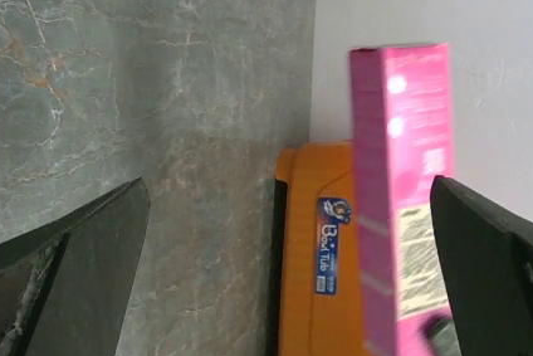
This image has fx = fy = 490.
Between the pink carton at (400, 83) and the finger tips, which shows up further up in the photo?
the pink carton at (400, 83)
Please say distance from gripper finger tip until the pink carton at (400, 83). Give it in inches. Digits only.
3.7
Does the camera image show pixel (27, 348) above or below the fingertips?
below
